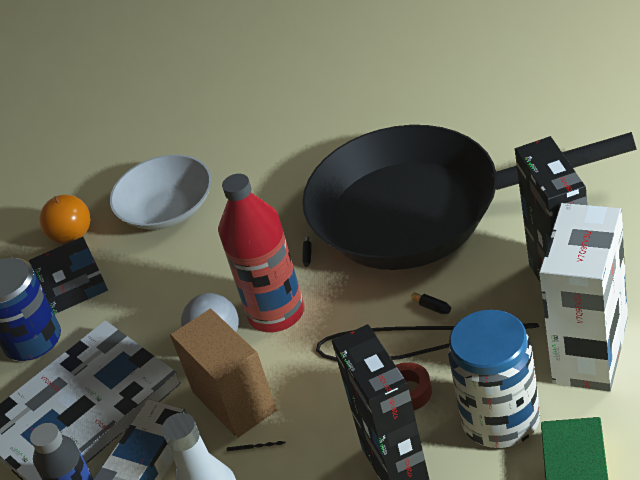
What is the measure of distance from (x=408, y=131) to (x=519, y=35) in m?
0.28

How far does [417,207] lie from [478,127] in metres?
0.17

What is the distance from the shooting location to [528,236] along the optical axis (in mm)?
1549

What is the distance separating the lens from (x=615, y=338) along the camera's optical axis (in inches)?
56.47

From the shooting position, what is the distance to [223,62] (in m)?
2.01

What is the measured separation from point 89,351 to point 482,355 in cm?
50.6

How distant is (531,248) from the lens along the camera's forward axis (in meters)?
1.55

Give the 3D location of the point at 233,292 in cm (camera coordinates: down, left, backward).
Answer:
(6.4, 10.5, -165.8)

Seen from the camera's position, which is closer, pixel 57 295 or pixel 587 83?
pixel 57 295

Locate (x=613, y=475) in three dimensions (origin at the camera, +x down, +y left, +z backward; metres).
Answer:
(0.235, -0.293, -1.365)

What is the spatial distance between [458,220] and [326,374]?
0.27m

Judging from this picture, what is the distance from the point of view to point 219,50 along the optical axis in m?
2.04

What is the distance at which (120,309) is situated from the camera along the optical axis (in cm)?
167.5

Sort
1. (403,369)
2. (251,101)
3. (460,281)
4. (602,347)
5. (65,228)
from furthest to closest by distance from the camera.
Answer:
(251,101) > (65,228) > (460,281) > (403,369) > (602,347)

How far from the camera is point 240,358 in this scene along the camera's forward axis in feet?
4.72

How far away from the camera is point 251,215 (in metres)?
1.49

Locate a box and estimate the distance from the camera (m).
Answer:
(380, 406), 1.279 m

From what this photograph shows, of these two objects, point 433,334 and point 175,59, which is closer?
point 433,334
